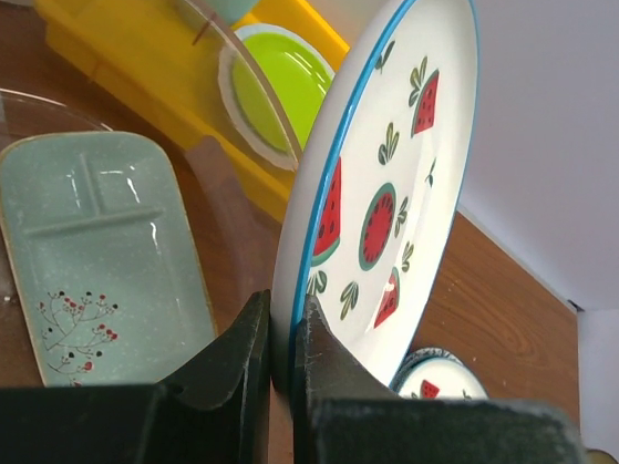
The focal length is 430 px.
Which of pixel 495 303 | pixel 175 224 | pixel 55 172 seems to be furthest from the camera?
pixel 495 303

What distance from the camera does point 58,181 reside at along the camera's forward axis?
0.336m

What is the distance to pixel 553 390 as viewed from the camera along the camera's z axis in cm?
77.2

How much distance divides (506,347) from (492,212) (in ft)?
0.751

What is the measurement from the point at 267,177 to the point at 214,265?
111 mm

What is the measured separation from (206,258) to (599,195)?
0.600 meters

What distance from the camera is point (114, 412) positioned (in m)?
0.033

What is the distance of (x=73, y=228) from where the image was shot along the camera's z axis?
13.31 inches

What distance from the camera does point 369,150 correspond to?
6.90 inches

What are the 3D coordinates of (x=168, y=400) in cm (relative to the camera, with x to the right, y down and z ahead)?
(-1.3, 1.6, 4.0)

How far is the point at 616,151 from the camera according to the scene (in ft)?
1.891

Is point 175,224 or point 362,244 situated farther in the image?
point 175,224

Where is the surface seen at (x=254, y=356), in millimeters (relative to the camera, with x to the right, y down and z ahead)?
(-12, 27, 92)

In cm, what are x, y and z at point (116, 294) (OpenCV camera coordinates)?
(-15.5, 5.0, 34.6)

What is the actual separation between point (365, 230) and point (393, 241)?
50 millimetres

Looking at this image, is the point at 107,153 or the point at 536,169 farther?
the point at 536,169

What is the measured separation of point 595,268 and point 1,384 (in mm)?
919

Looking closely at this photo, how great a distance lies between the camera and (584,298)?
3.014ft

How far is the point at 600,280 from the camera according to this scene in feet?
2.779

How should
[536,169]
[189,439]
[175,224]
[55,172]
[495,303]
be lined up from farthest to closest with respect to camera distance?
[495,303] > [536,169] > [175,224] > [55,172] > [189,439]

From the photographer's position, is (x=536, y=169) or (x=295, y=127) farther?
(x=536, y=169)

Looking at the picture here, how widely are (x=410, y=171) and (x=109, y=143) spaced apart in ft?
0.849

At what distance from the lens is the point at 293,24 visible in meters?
0.521
